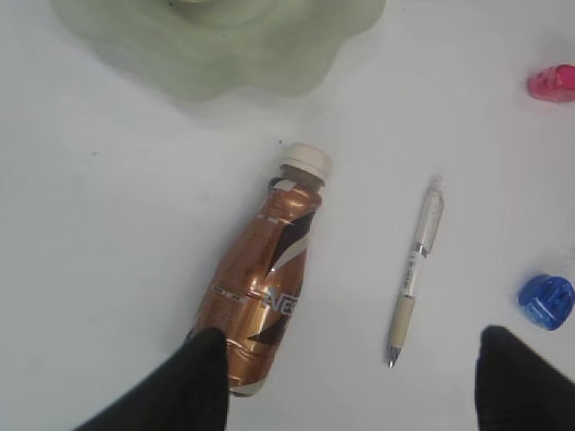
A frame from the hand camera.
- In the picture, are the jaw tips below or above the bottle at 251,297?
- below
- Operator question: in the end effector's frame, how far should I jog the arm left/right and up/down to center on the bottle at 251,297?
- 5.9 centimetres to the left and 8.6 centimetres down
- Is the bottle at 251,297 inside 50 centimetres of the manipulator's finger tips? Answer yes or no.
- yes
